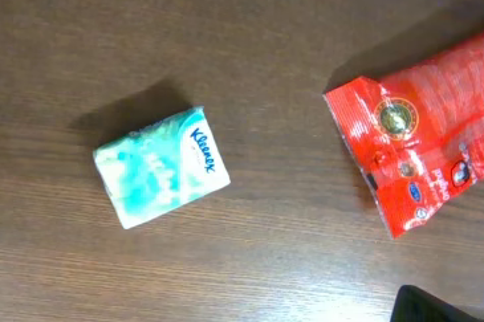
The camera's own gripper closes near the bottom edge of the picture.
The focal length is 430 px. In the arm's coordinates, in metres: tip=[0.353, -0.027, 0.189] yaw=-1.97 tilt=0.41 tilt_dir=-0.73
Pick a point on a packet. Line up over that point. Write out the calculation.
Packet: at (161, 166)
Spot straight below the gripper: (142, 197)
Offset right in the picture ≈ 0.012 m
Offset up in the picture ≈ 0.019 m
Picture right, in the arm's axes = (cos(yaw), sin(yaw)) = (cos(-1.97), sin(-1.97)) = (-0.389, -0.921)
Picture up, in the arm's axes = (-sin(yaw), cos(yaw)) = (0.921, -0.389)
Move = offset right × picture right + offset up × picture up = 0.012 × (-0.389, -0.921) + 0.019 × (0.921, -0.389) = (0.013, -0.018) m
Goal = tip + move = (0.353, -0.027) + (0.013, -0.018) = (0.366, -0.045) m
Length of the move = √(0.013² + (-0.018)²) = 0.022 m
Lined up to begin with (within 0.02 m)? 0.022 ≥ 0.02, so no
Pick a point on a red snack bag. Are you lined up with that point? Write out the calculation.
Red snack bag: at (438, 125)
Spot straight below the gripper: (142, 197)
Offset right in the picture ≈ 0.201 m
Offset up in the picture ≈ 0.047 m
Picture right, in the arm's axes = (cos(yaw), sin(yaw)) = (cos(-1.97), sin(-1.97)) = (-0.389, -0.921)
Picture up, in the arm's axes = (-sin(yaw), cos(yaw)) = (0.921, -0.389)
Move = offset right × picture right + offset up × picture up = 0.201 × (-0.389, -0.921) + 0.047 × (0.921, -0.389) = (-0.035, -0.203) m
Goal = tip + move = (0.353, -0.027) + (-0.035, -0.203) = (0.318, -0.230) m
Length of the move = √((-0.035)² + (-0.203)²) = 0.206 m
Lined up (within 0.02 m)? 0.206 ≥ 0.02, so no
